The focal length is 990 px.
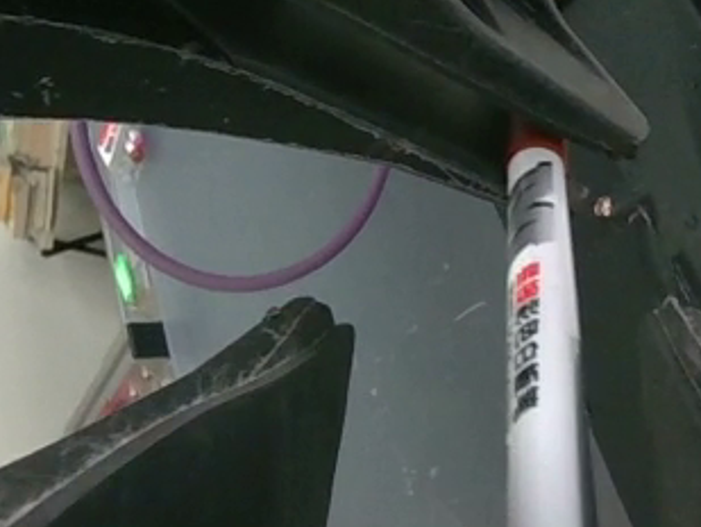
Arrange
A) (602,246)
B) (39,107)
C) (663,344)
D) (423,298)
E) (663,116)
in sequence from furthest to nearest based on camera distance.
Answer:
(423,298)
(602,246)
(663,116)
(39,107)
(663,344)

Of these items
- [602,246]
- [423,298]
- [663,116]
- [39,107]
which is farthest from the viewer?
[423,298]

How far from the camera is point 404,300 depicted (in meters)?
0.509

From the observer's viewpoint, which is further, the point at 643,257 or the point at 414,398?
the point at 414,398

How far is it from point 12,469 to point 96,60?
0.261 ft

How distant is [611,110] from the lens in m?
0.175

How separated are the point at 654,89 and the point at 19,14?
0.900ft

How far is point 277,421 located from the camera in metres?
0.106

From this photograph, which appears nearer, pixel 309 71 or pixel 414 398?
pixel 309 71

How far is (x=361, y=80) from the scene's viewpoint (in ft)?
0.564

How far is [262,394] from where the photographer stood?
0.337ft

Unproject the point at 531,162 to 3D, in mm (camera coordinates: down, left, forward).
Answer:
(-18, -32, 171)

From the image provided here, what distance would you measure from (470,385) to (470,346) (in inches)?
0.70

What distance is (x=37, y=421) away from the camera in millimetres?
2539

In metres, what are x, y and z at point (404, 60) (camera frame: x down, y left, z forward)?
(-0.037, -0.010, 0.178)

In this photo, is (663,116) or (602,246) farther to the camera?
(602,246)

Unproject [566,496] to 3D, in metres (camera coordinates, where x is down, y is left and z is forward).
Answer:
(0.026, -0.024, 0.110)

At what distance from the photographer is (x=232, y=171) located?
2.283 feet

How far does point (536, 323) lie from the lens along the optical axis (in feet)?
0.440

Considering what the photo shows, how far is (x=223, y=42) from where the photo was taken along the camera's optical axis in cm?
16.0

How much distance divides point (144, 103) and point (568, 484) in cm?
9.2

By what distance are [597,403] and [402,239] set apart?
0.159 m
